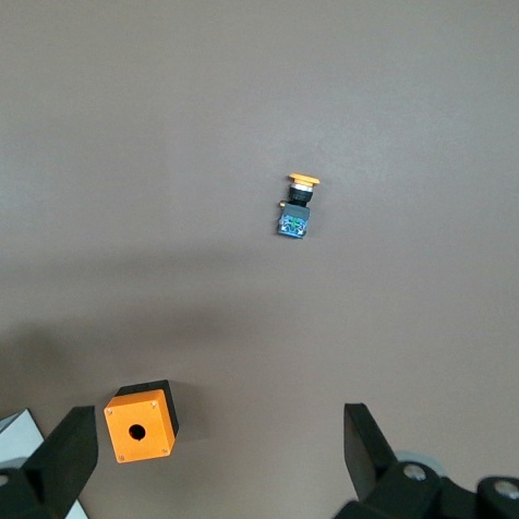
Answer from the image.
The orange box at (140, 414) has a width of 0.09 meters.
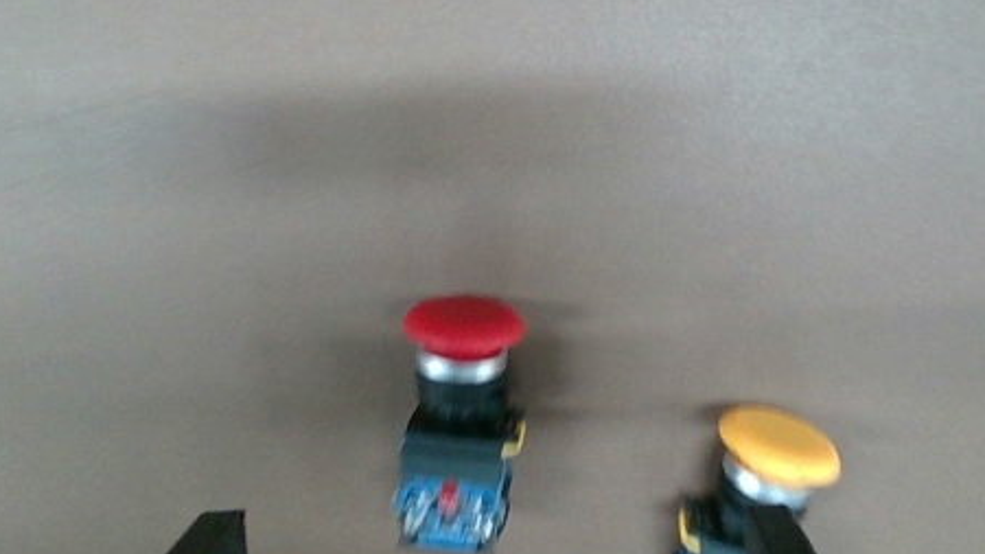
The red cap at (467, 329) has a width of 0.04 meters.
